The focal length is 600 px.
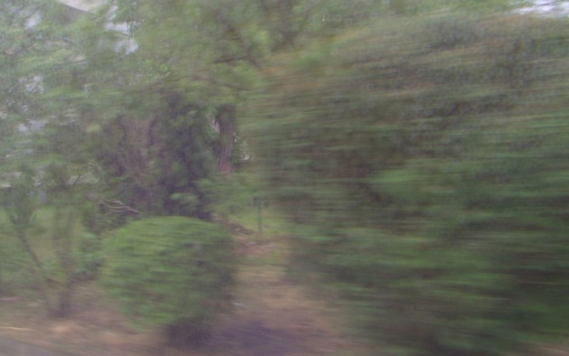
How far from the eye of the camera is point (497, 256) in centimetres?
261

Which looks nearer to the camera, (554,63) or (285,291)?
(554,63)

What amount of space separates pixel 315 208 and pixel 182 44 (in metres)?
2.68

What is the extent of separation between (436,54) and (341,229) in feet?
2.85

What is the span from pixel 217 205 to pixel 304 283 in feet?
6.24

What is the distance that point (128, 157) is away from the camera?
9.39 meters

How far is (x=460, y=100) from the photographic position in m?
2.57

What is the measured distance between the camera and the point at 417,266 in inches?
106

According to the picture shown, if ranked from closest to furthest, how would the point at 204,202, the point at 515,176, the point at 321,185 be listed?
1. the point at 515,176
2. the point at 321,185
3. the point at 204,202

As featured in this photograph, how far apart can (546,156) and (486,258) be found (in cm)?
45

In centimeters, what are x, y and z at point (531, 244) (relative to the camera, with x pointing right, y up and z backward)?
(95, -25, -254)

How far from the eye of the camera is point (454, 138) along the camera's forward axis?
2.69 metres

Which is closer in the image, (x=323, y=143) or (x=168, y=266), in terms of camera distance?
(x=323, y=143)

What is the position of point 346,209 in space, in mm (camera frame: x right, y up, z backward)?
(293, -151, -3044)

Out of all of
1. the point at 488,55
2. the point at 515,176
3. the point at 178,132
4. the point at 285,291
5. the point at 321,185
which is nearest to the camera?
the point at 515,176

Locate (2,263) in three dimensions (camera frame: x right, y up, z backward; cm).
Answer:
(-242, -71, -481)

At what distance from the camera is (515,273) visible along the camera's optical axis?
2814mm

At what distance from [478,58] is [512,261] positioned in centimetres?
81

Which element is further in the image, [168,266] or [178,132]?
[178,132]

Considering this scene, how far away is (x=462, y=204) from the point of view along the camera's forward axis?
102 inches

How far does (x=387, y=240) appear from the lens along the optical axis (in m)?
3.31

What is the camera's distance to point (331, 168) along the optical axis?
2905mm

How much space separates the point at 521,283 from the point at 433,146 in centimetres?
79
